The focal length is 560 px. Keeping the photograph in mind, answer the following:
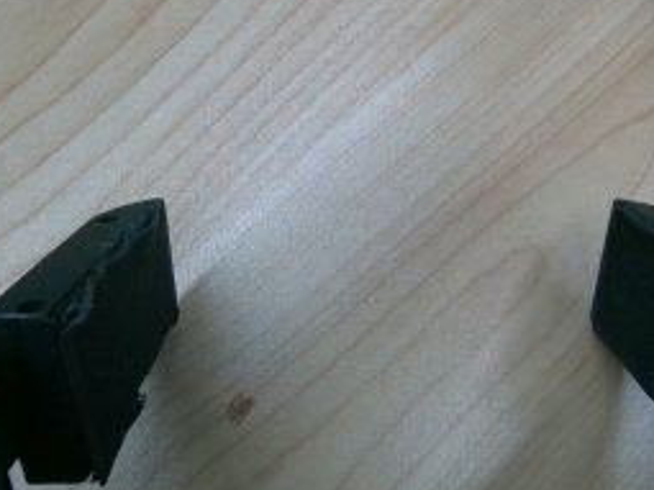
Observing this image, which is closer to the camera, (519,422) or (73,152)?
(519,422)

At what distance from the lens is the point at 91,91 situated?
12.4cm

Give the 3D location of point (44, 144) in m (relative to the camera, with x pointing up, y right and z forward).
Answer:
(0.021, -0.059, 0.118)

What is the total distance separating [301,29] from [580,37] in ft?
0.216

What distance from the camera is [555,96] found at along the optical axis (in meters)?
0.122

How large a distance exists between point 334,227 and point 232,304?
0.025 metres

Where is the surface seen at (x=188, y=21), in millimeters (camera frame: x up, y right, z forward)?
(53, -33, 132)

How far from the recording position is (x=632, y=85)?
123 mm

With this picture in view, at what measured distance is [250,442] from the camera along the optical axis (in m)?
0.093

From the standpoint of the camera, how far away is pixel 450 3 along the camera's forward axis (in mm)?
133

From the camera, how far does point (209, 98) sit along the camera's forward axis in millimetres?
123

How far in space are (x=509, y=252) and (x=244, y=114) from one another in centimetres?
6.2

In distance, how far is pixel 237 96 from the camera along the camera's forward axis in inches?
4.84

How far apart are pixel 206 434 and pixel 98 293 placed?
40mm

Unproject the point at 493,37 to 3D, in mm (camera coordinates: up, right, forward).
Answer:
(49, 39, 129)

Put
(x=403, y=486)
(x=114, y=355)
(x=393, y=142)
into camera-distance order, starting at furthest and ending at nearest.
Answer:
(x=393, y=142) > (x=403, y=486) > (x=114, y=355)

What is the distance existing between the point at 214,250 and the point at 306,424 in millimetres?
37

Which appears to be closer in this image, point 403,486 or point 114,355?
point 114,355

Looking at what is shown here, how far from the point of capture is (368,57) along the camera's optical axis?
0.127 meters

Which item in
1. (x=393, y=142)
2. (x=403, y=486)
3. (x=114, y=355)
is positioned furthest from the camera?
(x=393, y=142)

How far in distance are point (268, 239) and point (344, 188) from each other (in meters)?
0.019

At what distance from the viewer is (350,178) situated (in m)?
0.114

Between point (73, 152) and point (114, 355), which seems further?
point (73, 152)
